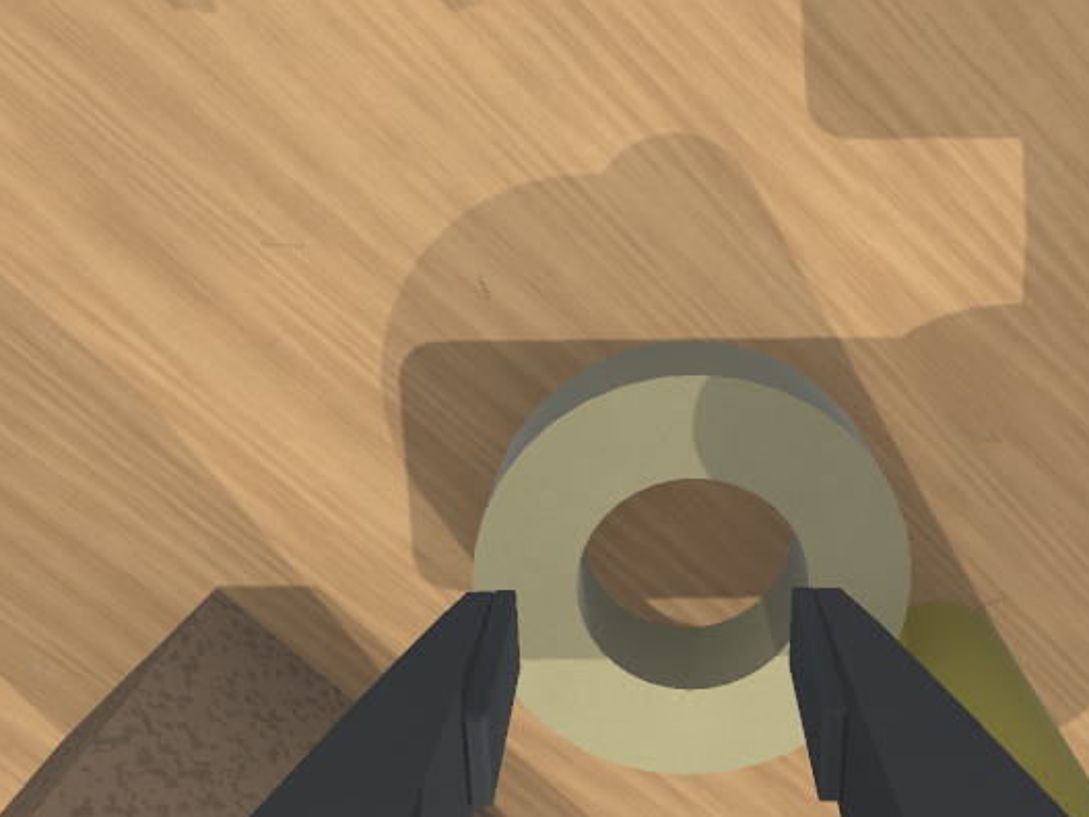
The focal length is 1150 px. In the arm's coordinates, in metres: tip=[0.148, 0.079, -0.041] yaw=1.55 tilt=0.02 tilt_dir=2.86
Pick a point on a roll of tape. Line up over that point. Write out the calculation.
Roll of tape: pixel (630, 446)
Where the gripper would land: (650, 461)
Gap right in the image ~ -0.003 m
Gap up in the image ~ 0.009 m
Image right, in the arm's axes = (cos(yaw), sin(yaw)) = (cos(1.55), sin(1.55)) = (0.021, 1.000)
Image up, in the arm's axes = (-sin(yaw), cos(yaw)) = (-1.000, 0.021)
Move = gap right * image right + gap up * image up = -0.003 * (0.021, 1.000) + 0.009 * (-1.000, 0.021) = (-0.009, -0.003) m
Goal = tip + move = (0.148, 0.079) + (-0.009, -0.003) = (0.139, 0.076) m
Length of the move = sqrt((-0.009)**2 + (-0.003)**2) = 0.009 m
Lined up to begin with (within 0.02 m)? 0.009 < 0.02, so yes
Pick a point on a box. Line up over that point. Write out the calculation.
Box: pixel (176, 772)
Where the gripper would land: (650, 461)
Gap right in the image ~ -0.059 m
Gap up in the image ~ -0.027 m
Image right, in the arm's axes = (cos(yaw), sin(yaw)) = (cos(1.55), sin(1.55)) = (0.021, 1.000)
Image up, in the arm's axes = (-sin(yaw), cos(yaw)) = (-1.000, 0.021)
Move = gap right * image right + gap up * image up = -0.059 * (0.021, 1.000) + (-0.027) * (-1.000, 0.021) = (0.026, -0.060) m
Goal = tip + move = (0.148, 0.079) + (0.026, -0.060) = (0.174, 0.019) m
Length of the move = sqrt(0.026**2 + (-0.060)**2) = 0.065 m
Lined up to begin with (within 0.02 m)? 0.065 >= 0.02, so no
